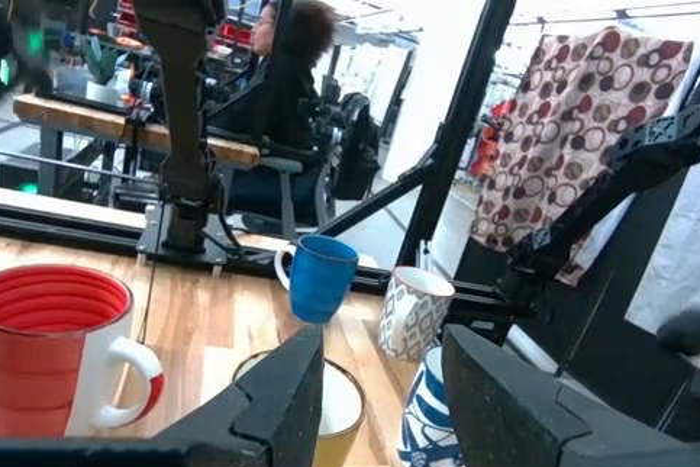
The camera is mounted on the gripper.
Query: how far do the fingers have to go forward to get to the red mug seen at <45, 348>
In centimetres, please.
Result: 12.3 cm
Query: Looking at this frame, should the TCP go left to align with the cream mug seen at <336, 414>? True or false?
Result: true
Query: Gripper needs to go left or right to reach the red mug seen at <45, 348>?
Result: left
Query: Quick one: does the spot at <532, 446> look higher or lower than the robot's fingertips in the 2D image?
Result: lower
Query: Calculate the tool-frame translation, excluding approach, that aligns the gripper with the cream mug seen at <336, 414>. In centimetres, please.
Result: left 1.7 cm; down 14.4 cm
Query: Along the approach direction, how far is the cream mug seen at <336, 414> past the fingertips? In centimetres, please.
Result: 16.2 cm
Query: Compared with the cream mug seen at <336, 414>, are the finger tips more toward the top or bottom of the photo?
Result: top
